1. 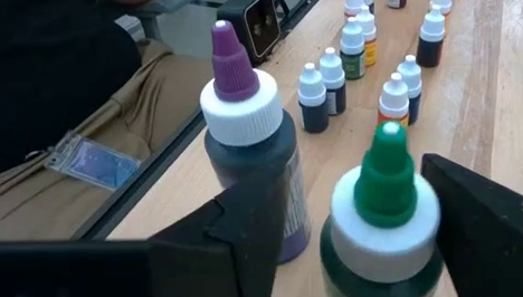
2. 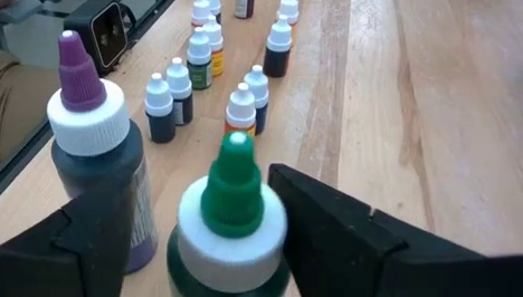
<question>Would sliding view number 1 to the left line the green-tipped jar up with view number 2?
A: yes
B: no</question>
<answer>A: yes</answer>
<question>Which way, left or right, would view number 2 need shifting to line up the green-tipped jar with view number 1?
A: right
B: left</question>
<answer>A: right</answer>
